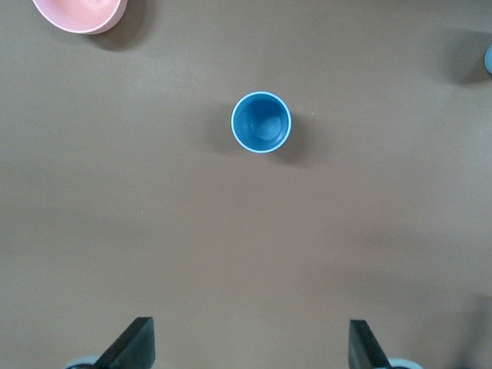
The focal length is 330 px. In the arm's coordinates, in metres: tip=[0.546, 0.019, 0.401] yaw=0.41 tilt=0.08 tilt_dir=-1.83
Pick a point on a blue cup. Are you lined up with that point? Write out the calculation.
Blue cup: pixel (261, 117)
Spot straight below the gripper: (280, 198)
Error right in the picture ≈ -0.027 m
Error up in the picture ≈ 0.133 m
Picture right, in the arm's axes = (cos(yaw), sin(yaw)) = (cos(0.41), sin(0.41)) = (0.917, 0.399)
Picture up, in the arm's axes = (-sin(yaw), cos(yaw)) = (-0.399, 0.917)
Move = error right · picture right + error up · picture up = -0.027 · (0.917, 0.399) + 0.133 · (-0.399, 0.917) = (-0.078, 0.111) m
New position = tip + move = (0.546, 0.019) + (-0.078, 0.111) = (0.468, 0.130) m
Length of the move = √((-0.078)² + 0.111²) = 0.136 m
Lined up (within 0.02 m)? 0.136 ≥ 0.02, so no
